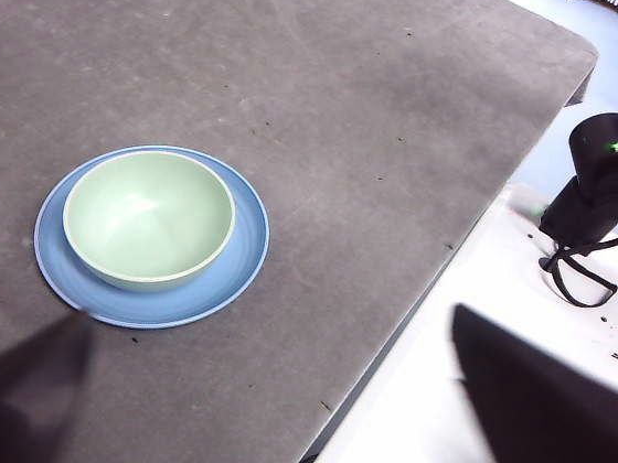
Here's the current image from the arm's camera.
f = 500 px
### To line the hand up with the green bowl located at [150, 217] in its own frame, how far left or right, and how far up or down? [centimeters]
Go 12 cm left and 11 cm down.

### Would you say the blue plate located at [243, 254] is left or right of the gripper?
The answer is left.

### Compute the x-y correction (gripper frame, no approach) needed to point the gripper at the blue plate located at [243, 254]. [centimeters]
Move 3 cm left and 14 cm down.

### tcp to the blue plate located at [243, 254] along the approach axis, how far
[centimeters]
31 cm more.

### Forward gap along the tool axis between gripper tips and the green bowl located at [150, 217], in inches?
The green bowl located at [150, 217]: 13 in.

